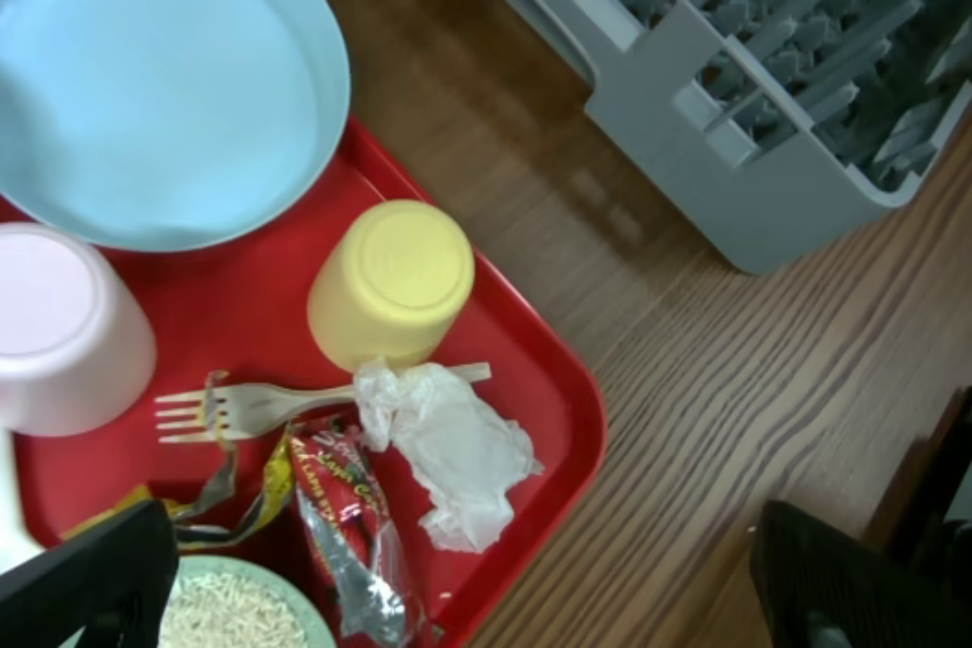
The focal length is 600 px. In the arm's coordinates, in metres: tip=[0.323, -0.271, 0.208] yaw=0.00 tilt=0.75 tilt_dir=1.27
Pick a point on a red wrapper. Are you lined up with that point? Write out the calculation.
Red wrapper: pixel (354, 543)
Going straight down, the gripper lands at: (354, 494)
Error right in the image ≈ 0.002 m
Error up in the image ≈ -0.021 m
Image right, in the arm's axes = (cos(yaw), sin(yaw)) = (cos(0.00), sin(0.00)) = (1.000, 0.000)
Image up, in the arm's axes = (-sin(yaw), cos(yaw)) = (0.000, 1.000)
Move = error right · image right + error up · image up = 0.002 · (1.000, 0.000) + (-0.021) · (0.000, 1.000) = (0.002, -0.021) m
Goal = tip + move = (0.323, -0.271) + (0.002, -0.021) = (0.325, -0.292) m
Distance to move = √(0.002² + (-0.021)²) = 0.021 m
Lined up (within 0.02 m)? 0.021 ≥ 0.02, so no
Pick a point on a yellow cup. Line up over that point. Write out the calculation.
Yellow cup: pixel (391, 288)
Going straight down, the gripper lands at: (354, 494)
Error right in the image ≈ 0.006 m
Error up in the image ≈ 0.081 m
Image right, in the arm's axes = (cos(yaw), sin(yaw)) = (cos(0.00), sin(0.00)) = (1.000, 0.000)
Image up, in the arm's axes = (-sin(yaw), cos(yaw)) = (0.000, 1.000)
Move = error right · image right + error up · image up = 0.006 · (1.000, 0.000) + 0.081 · (0.000, 1.000) = (0.006, 0.081) m
Goal = tip + move = (0.323, -0.271) + (0.006, 0.081) = (0.329, -0.190) m
Distance to move = √(0.006² + 0.081²) = 0.081 m
Lined up to begin with (within 0.02 m)? 0.081 ≥ 0.02, so no
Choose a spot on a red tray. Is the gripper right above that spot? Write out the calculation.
Red tray: pixel (219, 295)
Going straight down, the gripper lands at: (354, 494)
Error right in the image ≈ -0.069 m
Error up in the image ≈ 0.095 m
Image right, in the arm's axes = (cos(yaw), sin(yaw)) = (cos(0.00), sin(0.00)) = (1.000, 0.000)
Image up, in the arm's axes = (-sin(yaw), cos(yaw)) = (0.000, 1.000)
Move = error right · image right + error up · image up = -0.069 · (1.000, 0.000) + 0.095 · (0.000, 1.000) = (-0.069, 0.095) m
Goal = tip + move = (0.323, -0.271) + (-0.069, 0.095) = (0.254, -0.176) m
Distance to move = √((-0.069)² + 0.095²) = 0.117 m
Lined up (within 0.02 m)? 0.117 ≥ 0.02, so no
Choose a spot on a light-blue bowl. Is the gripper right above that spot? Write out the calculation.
Light-blue bowl: pixel (146, 98)
Going straight down, the gripper lands at: (354, 494)
Error right in the image ≈ -0.116 m
Error up in the image ≈ 0.195 m
Image right, in the arm's axes = (cos(yaw), sin(yaw)) = (cos(0.00), sin(0.00)) = (1.000, 0.000)
Image up, in the arm's axes = (-sin(yaw), cos(yaw)) = (0.000, 1.000)
Move = error right · image right + error up · image up = -0.116 · (1.000, 0.000) + 0.195 · (0.000, 1.000) = (-0.116, 0.195) m
Goal = tip + move = (0.323, -0.271) + (-0.116, 0.195) = (0.207, -0.076) m
Distance to move = √((-0.116)² + 0.195²) = 0.227 m
Lined up (within 0.02 m)? 0.227 ≥ 0.02, so no
